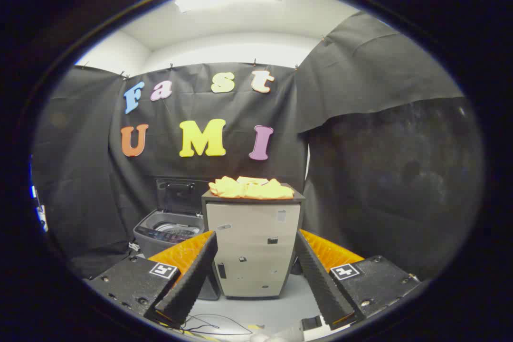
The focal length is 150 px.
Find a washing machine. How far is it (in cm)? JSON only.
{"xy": [174, 223], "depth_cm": 78.6}
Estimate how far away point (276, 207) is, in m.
0.565
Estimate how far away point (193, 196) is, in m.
0.808
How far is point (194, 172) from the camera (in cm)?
109.6
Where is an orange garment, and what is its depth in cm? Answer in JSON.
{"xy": [227, 188], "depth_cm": 57.1}
